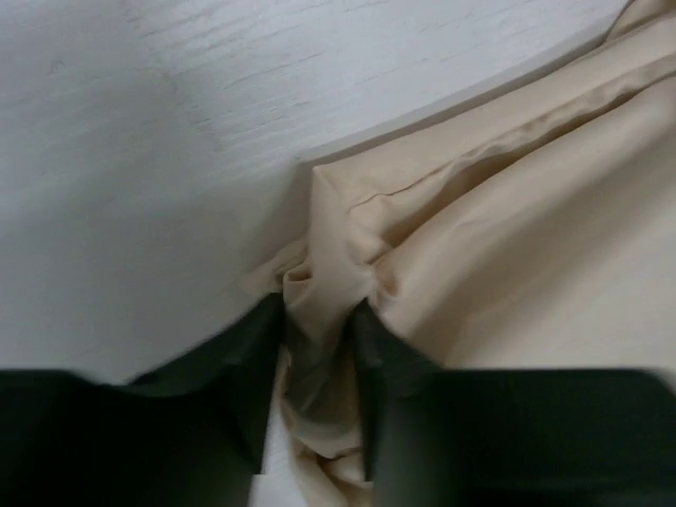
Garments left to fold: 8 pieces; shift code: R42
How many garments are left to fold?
8 pieces
closer one? the spot at pixel (558, 286) / the spot at pixel (248, 233)
spot at pixel (248, 233)
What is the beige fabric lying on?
It is lying on a white surface with a faint grain-like texture.
what depth is the spot at pixel (507, 243) at
In centimetres, please. A rough figure will do.
18
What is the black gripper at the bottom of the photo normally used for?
Grasping and holding things
Checking: how far is the spot at pixel (452, 93) from my camera right now in centimetres? A rough figure will do.
15
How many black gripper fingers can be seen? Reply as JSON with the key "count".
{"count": 2}
